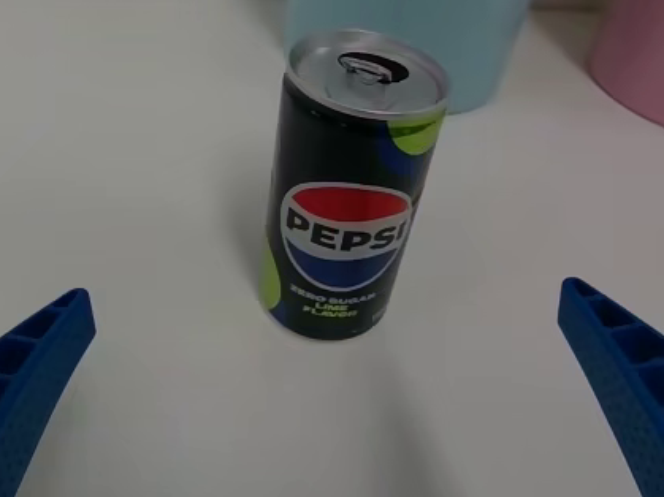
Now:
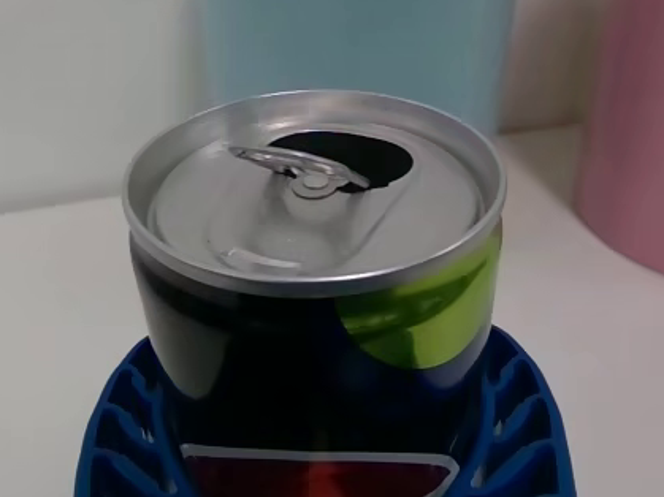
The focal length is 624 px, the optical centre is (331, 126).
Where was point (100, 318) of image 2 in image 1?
[165, 73]
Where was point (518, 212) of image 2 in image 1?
[538, 66]
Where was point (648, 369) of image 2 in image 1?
[638, 182]
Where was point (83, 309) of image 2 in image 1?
[148, 65]
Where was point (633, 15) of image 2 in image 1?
out of view
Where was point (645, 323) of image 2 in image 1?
[639, 155]
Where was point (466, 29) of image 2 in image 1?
out of view
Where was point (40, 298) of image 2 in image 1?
[109, 51]
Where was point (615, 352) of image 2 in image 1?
[611, 167]
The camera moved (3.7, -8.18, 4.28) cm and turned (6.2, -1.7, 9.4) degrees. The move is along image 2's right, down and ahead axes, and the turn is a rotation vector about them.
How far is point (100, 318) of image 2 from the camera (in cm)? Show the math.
In image 1: (165, 73)
Lens distortion: small
With the camera's turn undone = (165, 73) rotated by (-6.2, 1.7, -9.4) degrees = (184, 167)
Disparity in y = 167 - 318 = -151 px
Pixels from centre = 167 - 126 = 41 px
Depth = (focal length × move down - pixels from centre × move ahead) / disparity = (624 × (-8.18) - 41 × 4.28) / (-151) = (-5104.32 - 175.48) / (-151) = -5279.8 / (-151) = 35.0 cm
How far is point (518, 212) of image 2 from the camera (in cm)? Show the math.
In image 1: (538, 66)
Lens distortion: small
With the camera's turn undone = (538, 66) rotated by (-6.2, 1.7, -9.4) degrees = (550, 99)
Disparity in y = 99 - 212 = -113 px
Pixels from centre = 99 - 126 = -27 px
Depth = (focal length × move down - pixels from centre × move ahead) / disparity = (624 × (-8.18) - (-27) × 4.28) / (-113) = (-5104.32 - (-115.56)) / (-113) = -4988.76 / (-113) = 44.1 cm
